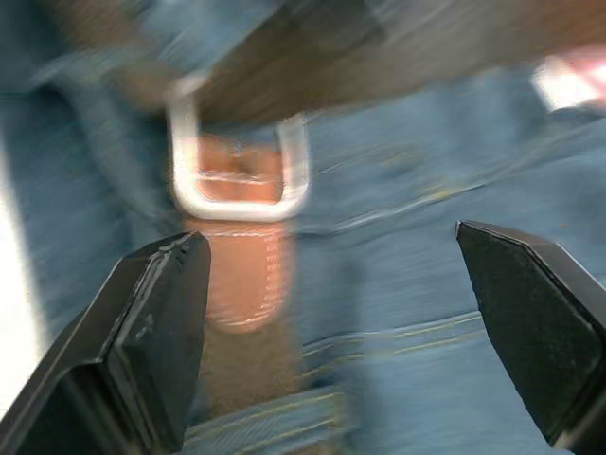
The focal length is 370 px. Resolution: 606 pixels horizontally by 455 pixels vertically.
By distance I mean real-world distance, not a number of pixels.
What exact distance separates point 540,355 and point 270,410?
0.086 metres

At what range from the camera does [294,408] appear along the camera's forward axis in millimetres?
128

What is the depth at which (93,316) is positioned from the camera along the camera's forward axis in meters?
0.061

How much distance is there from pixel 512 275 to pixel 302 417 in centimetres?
8.7

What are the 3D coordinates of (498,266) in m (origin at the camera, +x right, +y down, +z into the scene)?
(0.043, 0.009, 0.082)

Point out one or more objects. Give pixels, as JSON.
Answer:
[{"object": "buckle", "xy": [237, 170]}]

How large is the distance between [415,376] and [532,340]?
0.092m

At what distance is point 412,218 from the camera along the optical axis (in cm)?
19.8

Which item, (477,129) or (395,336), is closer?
(395,336)

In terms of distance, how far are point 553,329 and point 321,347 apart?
0.307 feet

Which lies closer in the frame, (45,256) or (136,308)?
(136,308)

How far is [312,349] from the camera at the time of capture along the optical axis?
0.472ft

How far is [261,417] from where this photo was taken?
120mm

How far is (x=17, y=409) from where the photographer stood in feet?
0.171

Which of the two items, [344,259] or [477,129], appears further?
[477,129]

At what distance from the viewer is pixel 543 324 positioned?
0.221ft

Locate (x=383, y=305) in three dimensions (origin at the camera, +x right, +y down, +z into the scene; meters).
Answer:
(0.035, 0.036, 0.165)

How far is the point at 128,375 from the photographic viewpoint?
0.190 ft
